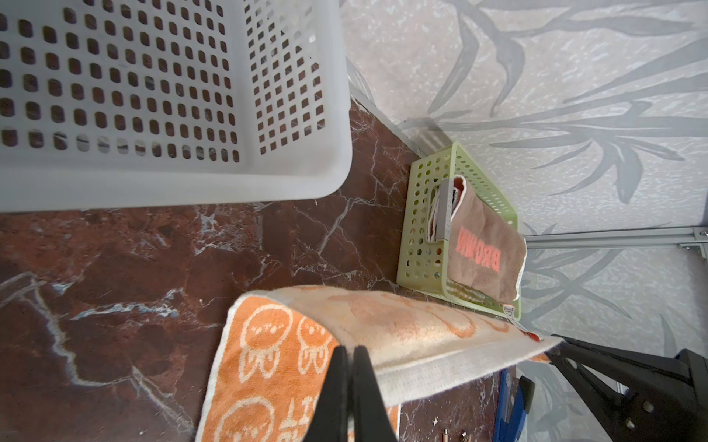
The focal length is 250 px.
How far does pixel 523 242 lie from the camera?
0.467m

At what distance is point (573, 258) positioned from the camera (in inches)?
27.32

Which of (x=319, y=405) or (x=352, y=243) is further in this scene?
(x=352, y=243)

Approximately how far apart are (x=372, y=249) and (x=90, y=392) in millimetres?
273

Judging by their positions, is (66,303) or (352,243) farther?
(352,243)

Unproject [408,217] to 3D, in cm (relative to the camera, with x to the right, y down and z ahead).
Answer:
(8.6, -0.4, 38.2)

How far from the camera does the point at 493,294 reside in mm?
440

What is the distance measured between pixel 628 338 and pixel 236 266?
0.859 m

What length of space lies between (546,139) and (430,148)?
185 millimetres

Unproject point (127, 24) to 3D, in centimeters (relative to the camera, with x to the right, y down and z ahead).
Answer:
(-16.3, -13.3, 18.0)

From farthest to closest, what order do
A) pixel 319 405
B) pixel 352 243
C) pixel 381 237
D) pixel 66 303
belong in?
pixel 381 237 > pixel 352 243 > pixel 66 303 > pixel 319 405

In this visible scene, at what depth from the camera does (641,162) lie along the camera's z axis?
16.45 inches

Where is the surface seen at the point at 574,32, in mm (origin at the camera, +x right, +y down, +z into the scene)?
(240, -190, 268)

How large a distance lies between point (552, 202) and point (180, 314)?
2.391 feet

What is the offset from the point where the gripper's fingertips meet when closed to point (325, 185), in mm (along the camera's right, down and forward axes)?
(-18, -72, 72)

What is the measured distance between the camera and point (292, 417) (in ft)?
0.784

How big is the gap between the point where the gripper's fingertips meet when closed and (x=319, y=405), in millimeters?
29

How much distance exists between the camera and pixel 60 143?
154 mm

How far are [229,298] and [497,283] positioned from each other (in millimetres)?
436

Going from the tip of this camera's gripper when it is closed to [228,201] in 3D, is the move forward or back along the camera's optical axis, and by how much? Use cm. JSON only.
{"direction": "forward", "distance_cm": 3.2}

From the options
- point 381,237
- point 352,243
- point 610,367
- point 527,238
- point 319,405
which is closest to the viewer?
point 319,405

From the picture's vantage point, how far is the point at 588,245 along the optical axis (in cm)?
67.1

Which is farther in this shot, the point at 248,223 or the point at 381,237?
the point at 381,237

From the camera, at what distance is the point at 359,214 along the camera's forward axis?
0.330 meters

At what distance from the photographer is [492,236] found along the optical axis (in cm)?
43.7

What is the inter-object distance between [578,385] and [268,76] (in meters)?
0.358

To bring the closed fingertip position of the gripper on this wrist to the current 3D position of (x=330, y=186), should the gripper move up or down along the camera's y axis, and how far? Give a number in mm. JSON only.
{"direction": "up", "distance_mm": 72}
